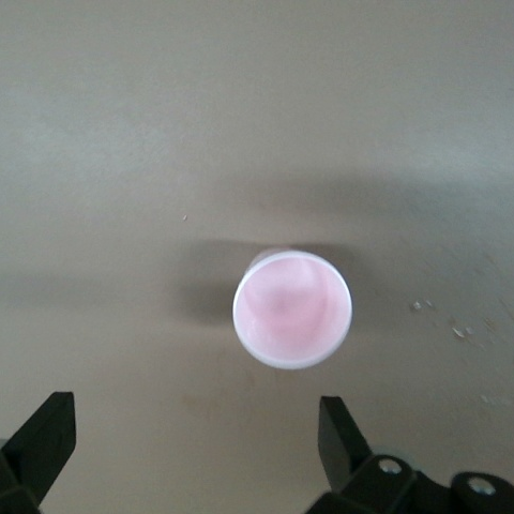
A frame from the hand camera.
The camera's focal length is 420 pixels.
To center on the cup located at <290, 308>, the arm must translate right.
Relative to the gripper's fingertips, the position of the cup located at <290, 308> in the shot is higher.
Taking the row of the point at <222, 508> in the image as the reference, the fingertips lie above it.
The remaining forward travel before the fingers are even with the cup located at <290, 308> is 186mm.
